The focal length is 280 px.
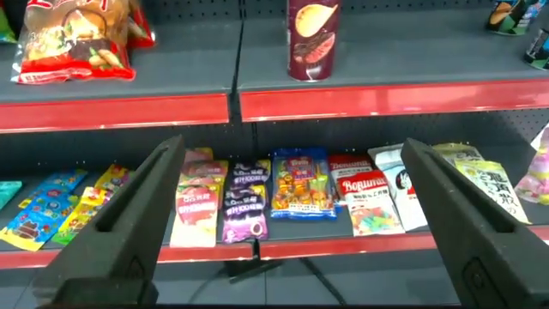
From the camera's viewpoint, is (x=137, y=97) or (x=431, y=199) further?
(x=137, y=97)

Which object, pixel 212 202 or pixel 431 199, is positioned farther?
pixel 212 202

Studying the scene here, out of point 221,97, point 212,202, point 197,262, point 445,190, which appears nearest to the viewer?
point 445,190

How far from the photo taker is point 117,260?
69 mm

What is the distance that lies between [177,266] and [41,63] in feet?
2.650

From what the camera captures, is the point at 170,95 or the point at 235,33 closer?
the point at 170,95

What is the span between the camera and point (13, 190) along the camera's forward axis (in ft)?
2.613

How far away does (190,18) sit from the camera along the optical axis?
59.8cm

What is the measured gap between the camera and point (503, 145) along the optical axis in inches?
35.55

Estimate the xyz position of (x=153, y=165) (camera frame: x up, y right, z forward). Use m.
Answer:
(-0.003, -0.046, 0.106)

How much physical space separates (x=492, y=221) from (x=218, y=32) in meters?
0.575

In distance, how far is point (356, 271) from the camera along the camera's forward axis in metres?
1.007

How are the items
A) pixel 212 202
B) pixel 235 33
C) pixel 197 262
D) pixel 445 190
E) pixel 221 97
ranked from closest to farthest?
pixel 445 190, pixel 221 97, pixel 235 33, pixel 212 202, pixel 197 262

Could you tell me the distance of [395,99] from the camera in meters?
0.385

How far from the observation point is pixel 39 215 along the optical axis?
28.85 inches

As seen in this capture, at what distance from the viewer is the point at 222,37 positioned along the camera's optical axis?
1.774 feet

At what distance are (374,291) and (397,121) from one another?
587 mm

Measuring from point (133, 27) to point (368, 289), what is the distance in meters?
1.016

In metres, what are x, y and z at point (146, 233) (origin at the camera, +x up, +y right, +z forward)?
(-0.024, -0.040, 0.086)

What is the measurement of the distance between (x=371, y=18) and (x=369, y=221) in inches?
18.04

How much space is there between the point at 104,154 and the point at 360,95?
2.645 ft

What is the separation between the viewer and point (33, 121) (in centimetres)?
39.8

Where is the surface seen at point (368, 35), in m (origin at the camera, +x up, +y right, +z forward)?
(0.214, 0.164, 0.489)
